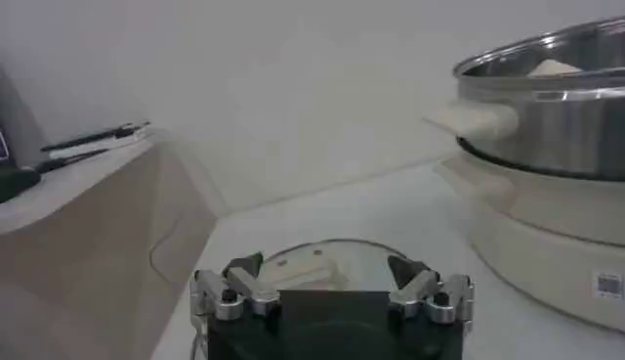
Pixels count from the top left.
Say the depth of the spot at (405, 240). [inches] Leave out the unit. 18.4
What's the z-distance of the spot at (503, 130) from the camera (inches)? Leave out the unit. 10.1
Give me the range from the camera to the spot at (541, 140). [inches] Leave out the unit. 9.6
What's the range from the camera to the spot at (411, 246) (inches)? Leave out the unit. 17.7
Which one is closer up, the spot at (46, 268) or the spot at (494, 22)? spot at (494, 22)
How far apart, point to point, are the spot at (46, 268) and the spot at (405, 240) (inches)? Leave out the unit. 31.3
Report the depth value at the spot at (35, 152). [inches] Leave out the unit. 25.1
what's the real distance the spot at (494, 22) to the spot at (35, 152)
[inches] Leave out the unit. 35.8
